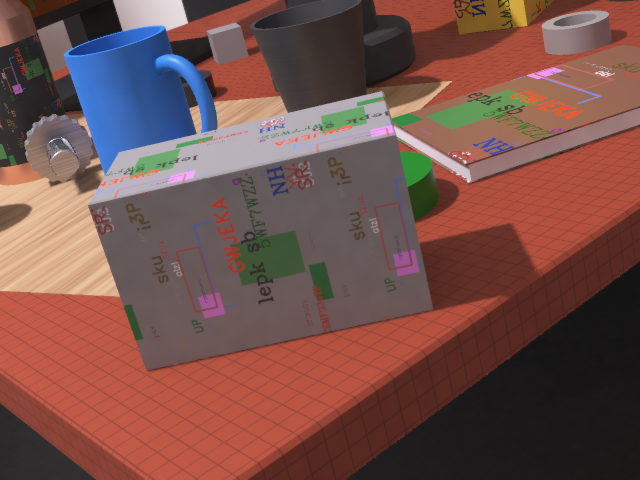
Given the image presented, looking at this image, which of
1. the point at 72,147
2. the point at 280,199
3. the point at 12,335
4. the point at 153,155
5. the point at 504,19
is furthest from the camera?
the point at 504,19

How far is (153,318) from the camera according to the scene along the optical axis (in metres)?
0.40

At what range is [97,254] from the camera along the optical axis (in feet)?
1.82

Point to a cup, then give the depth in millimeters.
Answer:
(314, 52), 658 millimeters

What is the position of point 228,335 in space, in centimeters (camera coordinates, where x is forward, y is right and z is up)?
(40.3, -3.8, -4.0)

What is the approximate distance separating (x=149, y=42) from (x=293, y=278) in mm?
266

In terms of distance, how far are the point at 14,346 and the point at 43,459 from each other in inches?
60.63

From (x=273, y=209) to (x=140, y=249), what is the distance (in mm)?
57

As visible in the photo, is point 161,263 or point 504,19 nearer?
point 161,263

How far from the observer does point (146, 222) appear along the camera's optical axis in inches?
15.07

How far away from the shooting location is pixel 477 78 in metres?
0.71

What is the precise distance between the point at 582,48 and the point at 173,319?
432 millimetres

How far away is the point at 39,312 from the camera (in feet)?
1.63

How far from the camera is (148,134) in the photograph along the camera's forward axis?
2.006ft

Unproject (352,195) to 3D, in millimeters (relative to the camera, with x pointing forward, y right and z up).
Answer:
(379, 13, 18)

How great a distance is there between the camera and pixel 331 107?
42.5 cm

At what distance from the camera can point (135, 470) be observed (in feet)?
1.14

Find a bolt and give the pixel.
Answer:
[58, 148]

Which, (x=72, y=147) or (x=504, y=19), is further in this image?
(x=504, y=19)
